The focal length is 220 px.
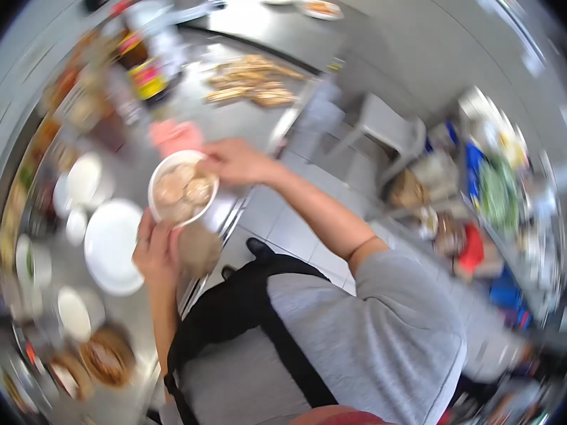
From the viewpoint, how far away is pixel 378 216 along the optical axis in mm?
1373

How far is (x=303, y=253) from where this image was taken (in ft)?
4.508

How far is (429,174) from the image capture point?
3.822 feet

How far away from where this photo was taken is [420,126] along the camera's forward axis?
1053 millimetres

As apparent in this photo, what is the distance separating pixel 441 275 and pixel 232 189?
73.33 inches

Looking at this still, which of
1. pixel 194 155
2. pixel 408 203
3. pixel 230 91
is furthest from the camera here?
pixel 408 203

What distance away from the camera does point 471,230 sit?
1040 mm

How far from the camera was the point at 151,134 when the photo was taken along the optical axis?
0.404 metres

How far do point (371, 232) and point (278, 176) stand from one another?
17.3cm

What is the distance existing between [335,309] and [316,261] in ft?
3.862

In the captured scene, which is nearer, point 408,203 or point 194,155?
point 194,155

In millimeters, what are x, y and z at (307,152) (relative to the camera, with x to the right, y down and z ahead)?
(168, -412, 1449)

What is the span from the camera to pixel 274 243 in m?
1.316

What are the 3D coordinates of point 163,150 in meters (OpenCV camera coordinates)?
(-0.265, -0.139, 0.417)

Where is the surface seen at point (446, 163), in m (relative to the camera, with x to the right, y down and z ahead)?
(0.996, -0.308, 1.029)

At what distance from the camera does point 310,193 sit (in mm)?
301

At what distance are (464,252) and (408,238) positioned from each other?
46.3cm

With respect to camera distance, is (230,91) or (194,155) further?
(230,91)

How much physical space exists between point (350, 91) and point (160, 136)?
3.515 ft

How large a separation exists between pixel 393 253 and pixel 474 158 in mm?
849

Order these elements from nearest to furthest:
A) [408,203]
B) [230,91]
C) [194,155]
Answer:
[194,155] → [230,91] → [408,203]

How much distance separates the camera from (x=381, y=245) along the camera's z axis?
0.311m
